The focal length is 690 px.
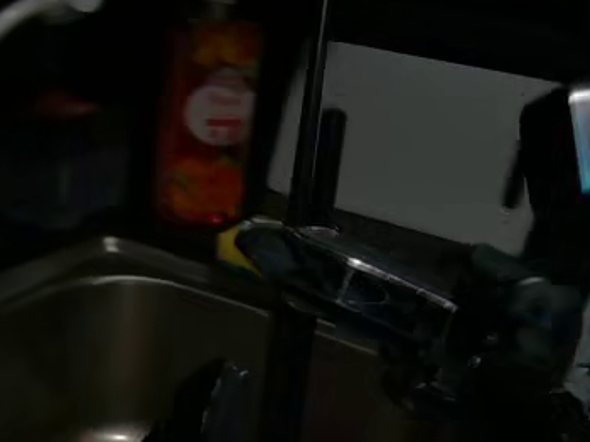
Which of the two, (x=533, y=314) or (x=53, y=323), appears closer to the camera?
(x=533, y=314)

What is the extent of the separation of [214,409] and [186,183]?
58.6 cm

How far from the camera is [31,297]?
21.73 inches

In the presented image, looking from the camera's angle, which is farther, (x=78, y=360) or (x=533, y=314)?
(x=78, y=360)

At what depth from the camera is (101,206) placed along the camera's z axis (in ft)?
2.21

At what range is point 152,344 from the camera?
0.62 metres

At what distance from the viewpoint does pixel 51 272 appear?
1.910 ft

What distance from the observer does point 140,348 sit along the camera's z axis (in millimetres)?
620

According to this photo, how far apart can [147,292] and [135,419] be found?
12.5cm

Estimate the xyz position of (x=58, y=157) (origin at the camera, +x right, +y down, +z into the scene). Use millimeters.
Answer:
(-206, -54, 597)

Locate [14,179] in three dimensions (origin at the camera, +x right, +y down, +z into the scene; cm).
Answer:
(-24.4, -3.6, 59.5)

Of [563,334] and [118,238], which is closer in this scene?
[563,334]

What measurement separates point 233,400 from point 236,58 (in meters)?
0.59

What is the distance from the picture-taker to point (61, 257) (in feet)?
1.97

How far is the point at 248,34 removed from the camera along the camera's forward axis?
660 mm

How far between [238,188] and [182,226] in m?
0.07

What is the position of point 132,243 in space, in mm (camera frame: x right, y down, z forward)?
(-156, 22, 655)

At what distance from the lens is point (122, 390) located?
623 mm

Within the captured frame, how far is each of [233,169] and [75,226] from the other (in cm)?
16.3

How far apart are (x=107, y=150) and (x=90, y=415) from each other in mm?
249

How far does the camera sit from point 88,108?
622 millimetres
